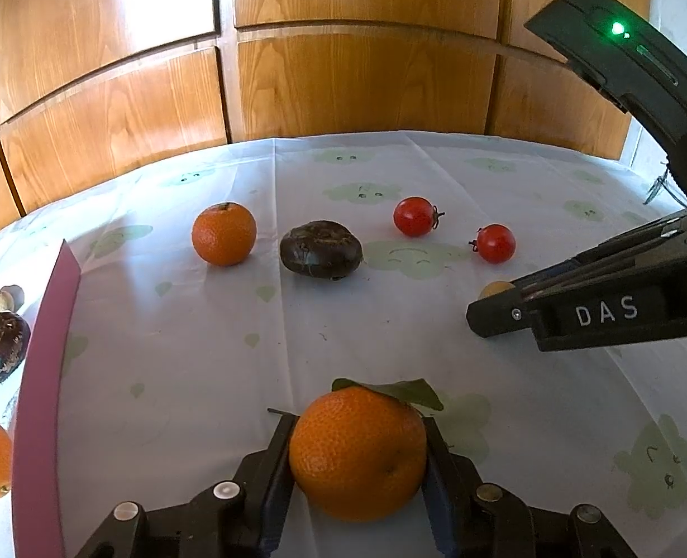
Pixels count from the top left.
**Question:** What is the distance between the camera and point (352, 480), in m?
**Answer:** 0.075 meters

**Question:** What is the Euclidean distance between point (108, 277) and point (164, 389), in m?
**Answer:** 0.118 meters

**Question:** please estimate depth for point (381, 323)
Use m.
**Answer:** 0.164 meters

**Question:** What's the camera depth reading for point (164, 389), in m?
**Answer:** 0.130 meters

**Question:** How far is point (451, 235) from me, looking through this camera, in m?
**Answer:** 0.234 meters

**Question:** I need to know which is nearer the camera, point (63, 372) or point (192, 62).
**Answer:** Point (63, 372)

**Question:** How far does the camera sit from point (108, 277), in m?
**Answer:** 0.196 meters

